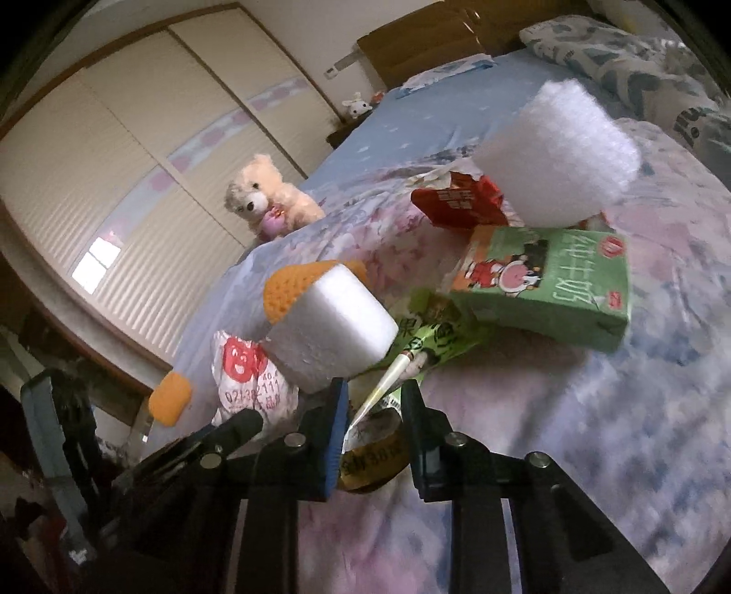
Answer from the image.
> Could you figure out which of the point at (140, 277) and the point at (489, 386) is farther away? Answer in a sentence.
Ranking the point at (140, 277) and the point at (489, 386) by depth, the farther comes out as the point at (140, 277).
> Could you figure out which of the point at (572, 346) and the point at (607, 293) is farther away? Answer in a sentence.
Ranking the point at (572, 346) and the point at (607, 293) by depth, the farther comes out as the point at (572, 346).
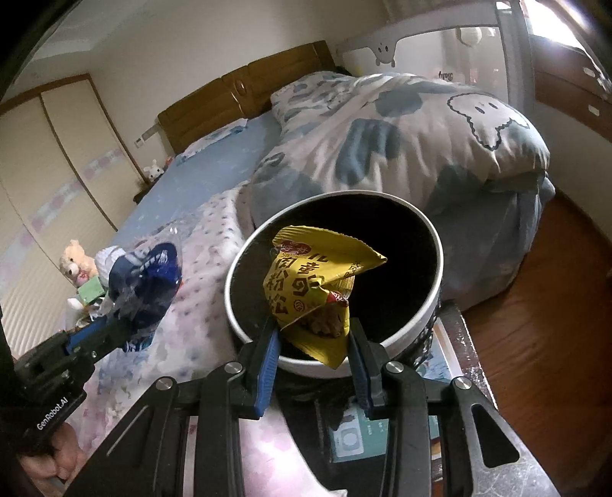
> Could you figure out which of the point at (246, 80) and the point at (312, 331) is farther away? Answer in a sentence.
Ranking the point at (246, 80) and the point at (312, 331) by depth, the farther comes out as the point at (246, 80).
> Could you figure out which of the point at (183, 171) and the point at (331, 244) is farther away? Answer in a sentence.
Ranking the point at (183, 171) and the point at (331, 244) by depth, the farther comes out as the point at (183, 171).
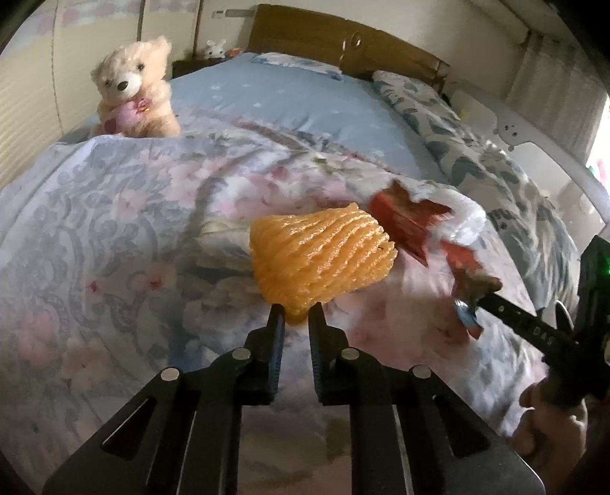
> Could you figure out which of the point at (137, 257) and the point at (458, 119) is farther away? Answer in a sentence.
Ranking the point at (137, 257) and the point at (458, 119) by depth, the farther comes out as the point at (458, 119).
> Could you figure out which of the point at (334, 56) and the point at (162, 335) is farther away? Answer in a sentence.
Ranking the point at (334, 56) and the point at (162, 335) by depth, the farther comes out as the point at (334, 56).
